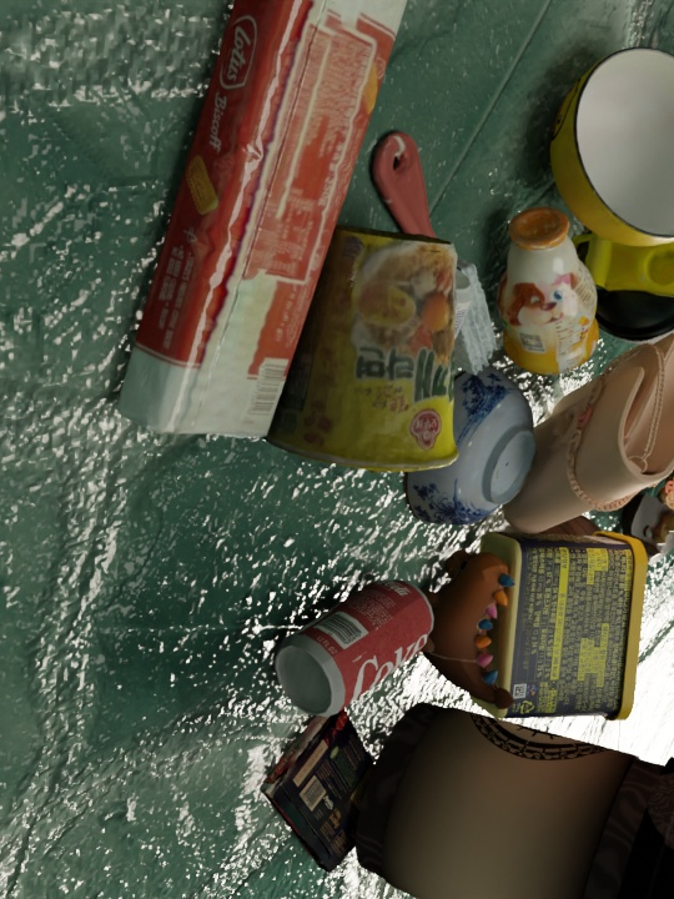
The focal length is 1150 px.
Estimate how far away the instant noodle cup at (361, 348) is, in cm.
56.5
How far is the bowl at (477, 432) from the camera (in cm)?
75.2
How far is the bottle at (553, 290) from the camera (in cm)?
71.3
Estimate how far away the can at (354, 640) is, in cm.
70.0
